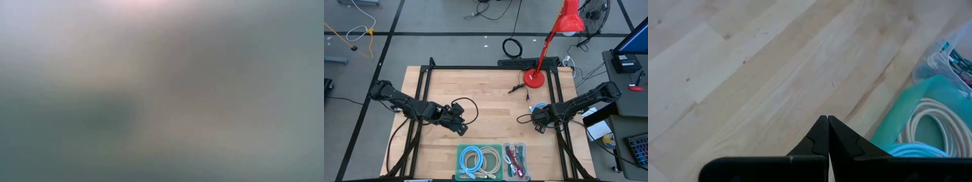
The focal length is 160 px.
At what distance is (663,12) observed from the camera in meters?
0.25

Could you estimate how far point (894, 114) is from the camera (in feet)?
0.92

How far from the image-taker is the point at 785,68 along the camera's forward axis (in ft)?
0.92

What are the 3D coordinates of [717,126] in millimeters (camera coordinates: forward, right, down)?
(243, -139, 51)

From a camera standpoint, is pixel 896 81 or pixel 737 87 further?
pixel 896 81

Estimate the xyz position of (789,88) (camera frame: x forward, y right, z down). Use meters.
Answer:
(0.276, -0.038, -0.008)

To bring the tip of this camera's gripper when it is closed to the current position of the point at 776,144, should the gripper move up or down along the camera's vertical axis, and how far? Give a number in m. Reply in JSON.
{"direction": "down", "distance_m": 0.063}

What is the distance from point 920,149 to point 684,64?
0.37m

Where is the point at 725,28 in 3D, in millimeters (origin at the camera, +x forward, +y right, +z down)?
(270, -143, -107)

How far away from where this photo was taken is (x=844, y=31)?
0.32 m

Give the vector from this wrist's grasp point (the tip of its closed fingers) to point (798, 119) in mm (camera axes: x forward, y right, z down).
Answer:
(160, -32, 25)

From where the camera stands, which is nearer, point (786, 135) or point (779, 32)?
point (786, 135)

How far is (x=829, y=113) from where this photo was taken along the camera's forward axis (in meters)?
0.28

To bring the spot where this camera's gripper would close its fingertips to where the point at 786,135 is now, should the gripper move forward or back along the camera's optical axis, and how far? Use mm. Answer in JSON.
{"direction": "forward", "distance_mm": 152}

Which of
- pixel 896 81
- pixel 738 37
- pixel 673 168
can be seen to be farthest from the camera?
pixel 896 81

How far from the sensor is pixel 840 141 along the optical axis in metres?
0.07

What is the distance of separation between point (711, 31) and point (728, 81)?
0.291 ft

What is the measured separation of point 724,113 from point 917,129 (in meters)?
0.34

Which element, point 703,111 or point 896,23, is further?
point 896,23

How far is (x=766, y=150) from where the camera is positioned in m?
0.25

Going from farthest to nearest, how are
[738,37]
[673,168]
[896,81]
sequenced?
[896,81]
[738,37]
[673,168]

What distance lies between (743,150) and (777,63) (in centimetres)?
14.8

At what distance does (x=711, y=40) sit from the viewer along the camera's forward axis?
0.26 metres

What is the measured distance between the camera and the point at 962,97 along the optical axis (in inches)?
11.78

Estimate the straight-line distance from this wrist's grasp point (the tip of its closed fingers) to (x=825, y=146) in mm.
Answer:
43

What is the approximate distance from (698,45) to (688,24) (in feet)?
0.12

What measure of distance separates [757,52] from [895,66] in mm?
265
